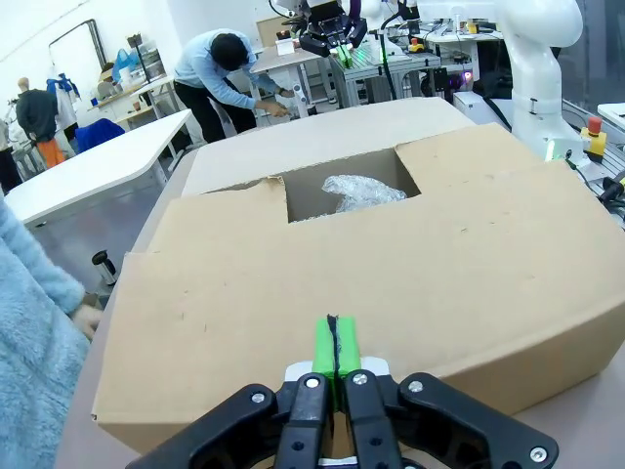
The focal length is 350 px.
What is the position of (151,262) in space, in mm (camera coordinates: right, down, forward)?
(-112, 16, 231)

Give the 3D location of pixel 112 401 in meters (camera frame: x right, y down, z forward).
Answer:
(-0.106, 0.086, 0.154)

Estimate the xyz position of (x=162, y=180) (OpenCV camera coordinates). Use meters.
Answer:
(-0.499, -0.199, 1.109)

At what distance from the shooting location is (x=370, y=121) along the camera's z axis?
40.0cm

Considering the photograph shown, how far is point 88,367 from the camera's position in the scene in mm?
322

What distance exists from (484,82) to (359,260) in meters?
2.26

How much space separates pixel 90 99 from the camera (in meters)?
3.99

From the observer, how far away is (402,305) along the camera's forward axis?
16.5 centimetres

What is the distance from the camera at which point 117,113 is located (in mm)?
3885

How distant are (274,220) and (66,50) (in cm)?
536.6

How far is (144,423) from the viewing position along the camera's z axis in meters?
0.14

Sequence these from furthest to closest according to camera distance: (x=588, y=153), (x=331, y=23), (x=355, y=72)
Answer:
(x=355, y=72)
(x=588, y=153)
(x=331, y=23)

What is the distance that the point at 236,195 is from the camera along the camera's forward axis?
0.33m

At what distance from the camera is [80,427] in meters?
0.26

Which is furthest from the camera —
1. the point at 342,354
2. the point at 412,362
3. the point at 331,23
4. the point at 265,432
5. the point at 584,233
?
the point at 331,23

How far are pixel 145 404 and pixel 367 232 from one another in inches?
6.13

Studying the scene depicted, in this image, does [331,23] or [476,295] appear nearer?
[476,295]

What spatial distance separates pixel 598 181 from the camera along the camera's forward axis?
58.0cm

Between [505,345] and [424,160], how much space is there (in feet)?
0.68

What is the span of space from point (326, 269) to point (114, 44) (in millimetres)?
5028

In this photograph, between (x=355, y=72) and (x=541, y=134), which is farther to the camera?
(x=355, y=72)

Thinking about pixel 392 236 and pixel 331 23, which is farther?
pixel 331 23

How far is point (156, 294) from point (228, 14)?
3683 millimetres
